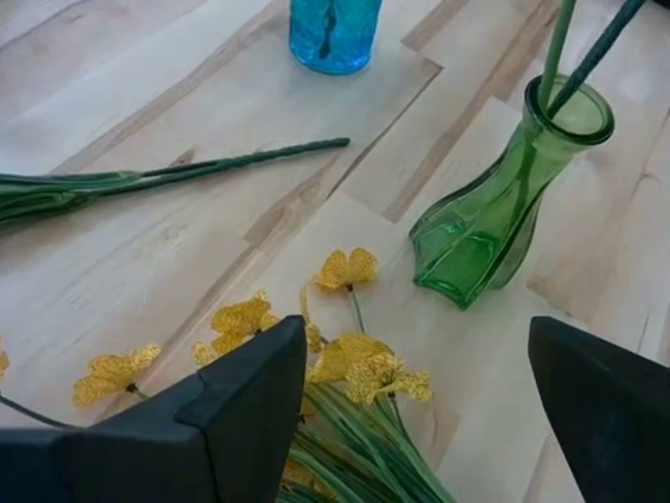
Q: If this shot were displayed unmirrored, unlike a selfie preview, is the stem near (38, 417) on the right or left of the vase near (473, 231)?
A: left
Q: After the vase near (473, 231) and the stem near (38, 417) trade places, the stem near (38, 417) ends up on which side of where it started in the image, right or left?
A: right
